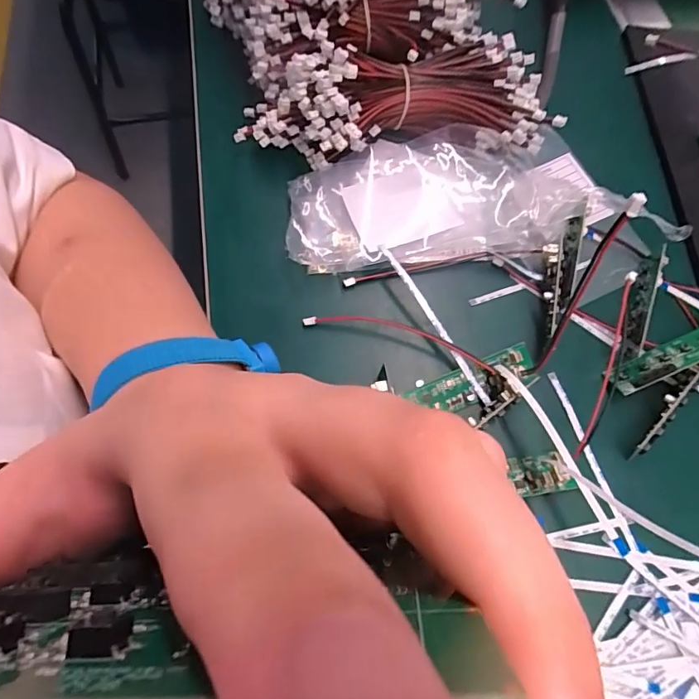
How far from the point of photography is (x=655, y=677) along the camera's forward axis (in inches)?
9.04

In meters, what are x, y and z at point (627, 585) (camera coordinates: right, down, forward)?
(0.143, 0.122, 0.247)

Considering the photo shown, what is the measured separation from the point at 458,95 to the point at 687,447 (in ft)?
0.842

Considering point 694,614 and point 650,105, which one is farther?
point 650,105

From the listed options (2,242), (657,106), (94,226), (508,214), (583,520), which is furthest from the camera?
(657,106)

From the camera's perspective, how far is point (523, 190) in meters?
0.303

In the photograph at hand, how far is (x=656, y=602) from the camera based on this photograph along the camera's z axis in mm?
243

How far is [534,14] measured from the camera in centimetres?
36.1

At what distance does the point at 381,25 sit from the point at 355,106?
0.073m

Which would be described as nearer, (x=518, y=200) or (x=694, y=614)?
(x=694, y=614)

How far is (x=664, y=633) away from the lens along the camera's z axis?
23.6 cm

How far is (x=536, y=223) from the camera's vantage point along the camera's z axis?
302 mm

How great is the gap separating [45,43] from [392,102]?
1039 mm

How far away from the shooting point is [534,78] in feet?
1.020

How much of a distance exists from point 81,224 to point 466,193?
22.4 cm

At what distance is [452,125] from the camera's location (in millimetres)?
315

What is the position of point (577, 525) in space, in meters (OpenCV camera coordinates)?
(0.122, 0.094, 0.257)

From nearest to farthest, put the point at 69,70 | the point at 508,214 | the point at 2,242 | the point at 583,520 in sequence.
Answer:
the point at 2,242, the point at 583,520, the point at 508,214, the point at 69,70

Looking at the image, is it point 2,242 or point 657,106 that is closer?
point 2,242

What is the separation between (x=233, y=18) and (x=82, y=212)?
22.1 centimetres

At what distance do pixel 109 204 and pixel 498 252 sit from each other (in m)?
0.226

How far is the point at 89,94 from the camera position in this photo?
1015 mm

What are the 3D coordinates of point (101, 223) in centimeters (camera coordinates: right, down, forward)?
(-12.3, -6.3, 23.8)
